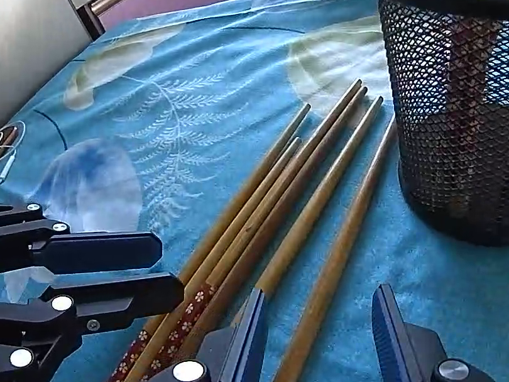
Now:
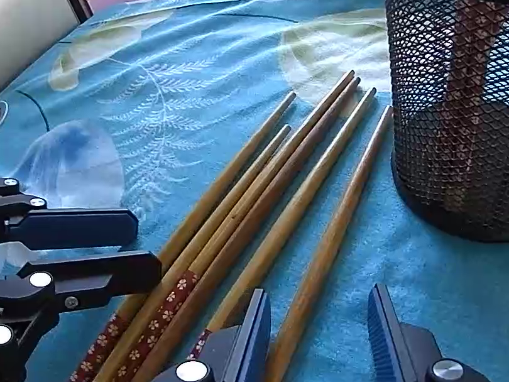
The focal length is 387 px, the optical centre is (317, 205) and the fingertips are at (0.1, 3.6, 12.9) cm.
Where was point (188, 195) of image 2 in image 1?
[204, 210]
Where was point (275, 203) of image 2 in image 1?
[287, 215]
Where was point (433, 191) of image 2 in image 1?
[437, 199]
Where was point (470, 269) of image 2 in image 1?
[476, 273]
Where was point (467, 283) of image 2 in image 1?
[472, 287]
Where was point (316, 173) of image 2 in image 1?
[325, 184]
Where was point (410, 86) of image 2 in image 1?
[410, 98]
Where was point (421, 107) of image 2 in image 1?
[422, 119]
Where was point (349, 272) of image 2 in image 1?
[359, 280]
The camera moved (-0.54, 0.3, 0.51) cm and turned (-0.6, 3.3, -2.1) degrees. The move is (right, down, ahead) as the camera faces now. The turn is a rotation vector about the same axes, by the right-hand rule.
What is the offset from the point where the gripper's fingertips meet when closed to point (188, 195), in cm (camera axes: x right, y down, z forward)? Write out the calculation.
Same point in image 1: (204, 210)
Lens distortion: too large to triangulate
Depth by eye: about 18.1 cm
Right of the camera: about -6.3 cm
Down from the camera: about -0.5 cm
From the fingertips = (right, down, depth) - fingertips = (-6.3, -0.5, 18.1) - (0.1, 3.6, 12.9) = (-6.4, -4.1, 5.2) cm
Would the fingertips close on that exact spot? no
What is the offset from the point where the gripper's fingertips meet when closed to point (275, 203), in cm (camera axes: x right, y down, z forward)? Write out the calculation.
Same point in image 1: (287, 215)
Lens distortion: small
With the camera's turn undone = (287, 215) rotated by (0.6, -3.3, 2.1) degrees = (264, 209)
Shift in x = 264 - 275 = -11 px
Pixels from centre = 264 - 317 = -53 px
Depth = (focal length * move right - pixels from centre * move ahead) / shift = (387 * (-0.54) - (-53) * 0.51) / (-11) = (-208.98 - (-27.03)) / (-11) = -181.95 / (-11) = 16.5 cm
Right of the camera = (x - centre x) * depth / focal length = (275 - 317) * 16.5 / 387 = -1.8 cm
Down from the camera = (y - centre y) * depth / focal length = (203 - 205) * 16.5 / 387 = -0.1 cm
From the fingertips = (right, down, depth) - fingertips = (-1.8, -0.1, 16.5) - (0.1, 3.6, 12.9) = (-1.9, -3.7, 3.6) cm
Would the fingertips close on that exact spot? no
